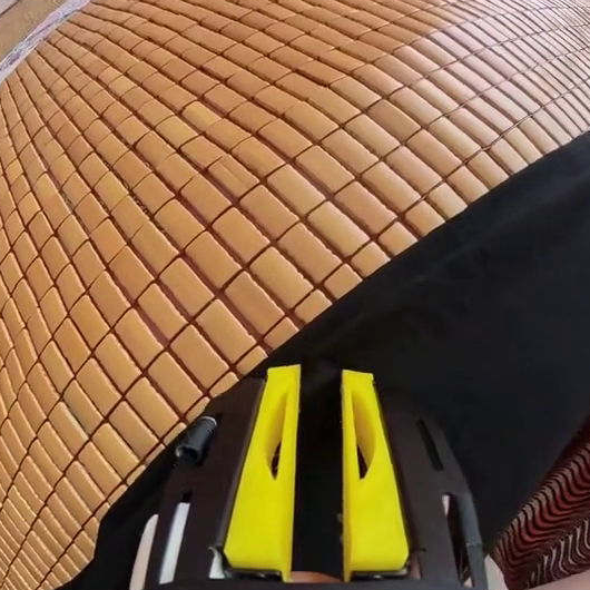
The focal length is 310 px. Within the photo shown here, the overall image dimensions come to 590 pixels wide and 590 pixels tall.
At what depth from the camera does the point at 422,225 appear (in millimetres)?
209

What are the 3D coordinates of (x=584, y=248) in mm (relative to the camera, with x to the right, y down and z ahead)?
(219, -51, 180)

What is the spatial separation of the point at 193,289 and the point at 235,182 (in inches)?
3.36

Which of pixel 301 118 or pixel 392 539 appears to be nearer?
pixel 392 539

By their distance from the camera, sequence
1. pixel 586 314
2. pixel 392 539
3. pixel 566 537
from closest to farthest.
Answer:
pixel 392 539 < pixel 586 314 < pixel 566 537

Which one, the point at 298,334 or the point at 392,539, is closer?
the point at 392,539

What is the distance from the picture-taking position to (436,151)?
0.724 ft

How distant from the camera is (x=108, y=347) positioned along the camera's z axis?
21.3 centimetres

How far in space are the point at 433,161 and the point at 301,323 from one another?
6.25 inches

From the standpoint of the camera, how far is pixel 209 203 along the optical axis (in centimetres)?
22.8

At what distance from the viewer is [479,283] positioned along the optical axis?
184 millimetres

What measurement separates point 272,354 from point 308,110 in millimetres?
196

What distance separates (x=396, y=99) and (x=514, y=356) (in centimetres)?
22.2

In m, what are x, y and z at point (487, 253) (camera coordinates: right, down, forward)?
(0.127, -0.034, 0.188)

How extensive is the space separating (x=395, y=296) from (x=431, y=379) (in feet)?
0.19

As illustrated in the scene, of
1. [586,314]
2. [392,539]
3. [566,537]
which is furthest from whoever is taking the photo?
[566,537]

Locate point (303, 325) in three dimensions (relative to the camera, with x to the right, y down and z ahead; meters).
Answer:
(0.005, 0.019, 0.201)

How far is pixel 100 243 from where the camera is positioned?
0.775ft

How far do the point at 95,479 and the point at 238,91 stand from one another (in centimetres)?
34.6

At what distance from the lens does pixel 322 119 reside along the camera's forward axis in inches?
9.32

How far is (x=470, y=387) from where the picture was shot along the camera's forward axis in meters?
0.17

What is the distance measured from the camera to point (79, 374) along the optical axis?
21.1cm

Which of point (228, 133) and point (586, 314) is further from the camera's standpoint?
point (228, 133)
